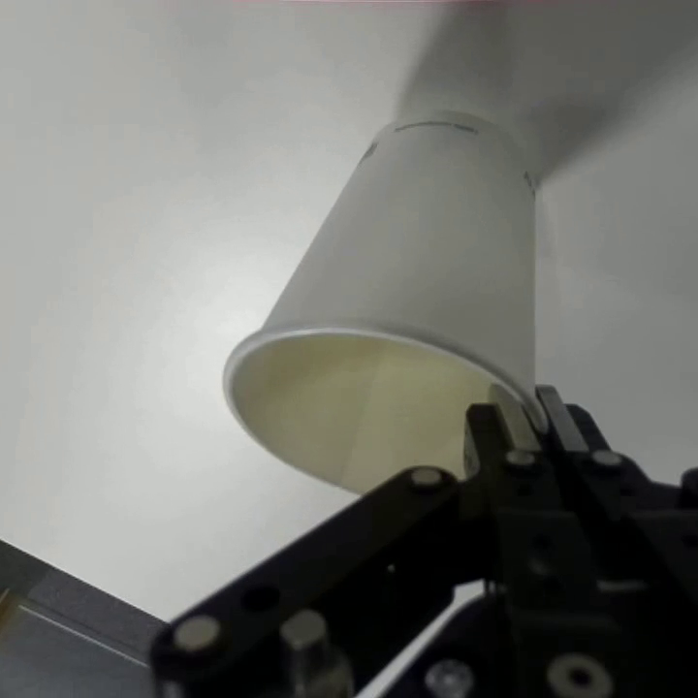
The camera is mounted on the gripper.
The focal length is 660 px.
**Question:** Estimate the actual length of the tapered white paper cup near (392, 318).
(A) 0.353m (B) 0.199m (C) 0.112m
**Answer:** (C)

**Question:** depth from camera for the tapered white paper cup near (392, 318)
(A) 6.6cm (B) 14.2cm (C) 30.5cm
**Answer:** (B)

